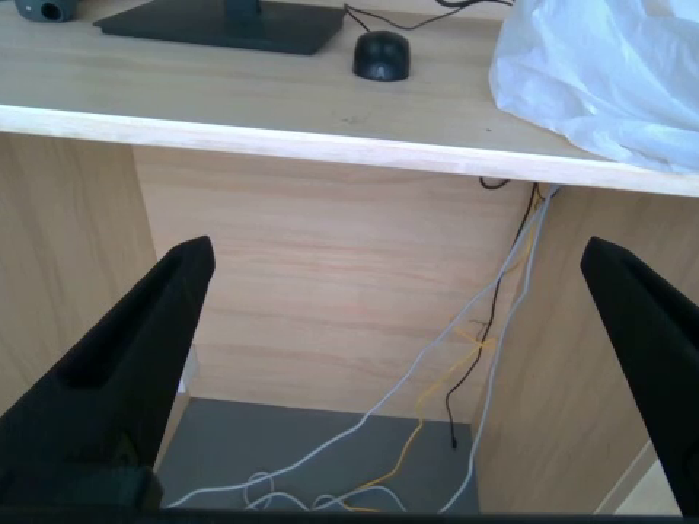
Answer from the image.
the spot at (536,491) depth (cm)	77
lens-to-spot at (474,430) distance (cm)	111
the spot at (127,232) distance to camera (cm)	85
